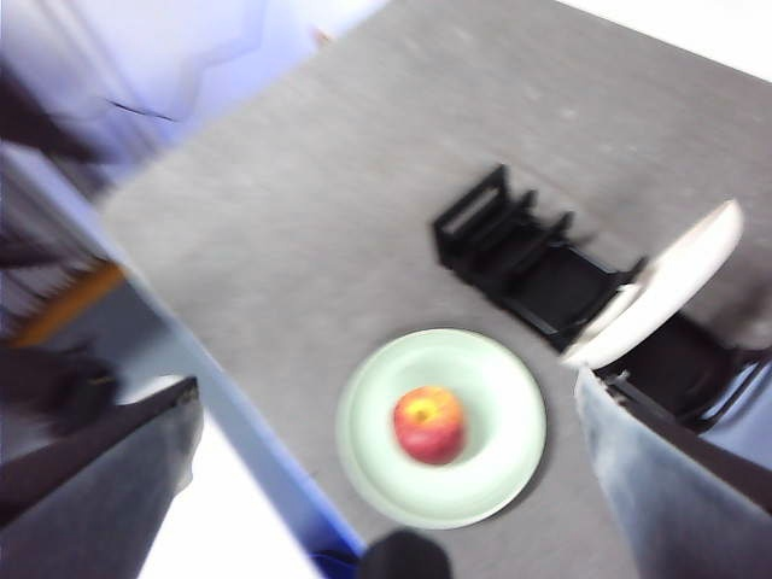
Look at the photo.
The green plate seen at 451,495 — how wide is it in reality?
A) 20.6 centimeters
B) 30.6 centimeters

A

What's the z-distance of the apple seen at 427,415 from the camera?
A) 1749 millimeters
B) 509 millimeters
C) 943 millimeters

B

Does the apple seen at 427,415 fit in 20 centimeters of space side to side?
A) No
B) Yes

B

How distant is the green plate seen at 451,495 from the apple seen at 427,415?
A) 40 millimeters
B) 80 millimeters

B

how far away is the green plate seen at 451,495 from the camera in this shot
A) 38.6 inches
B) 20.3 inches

B

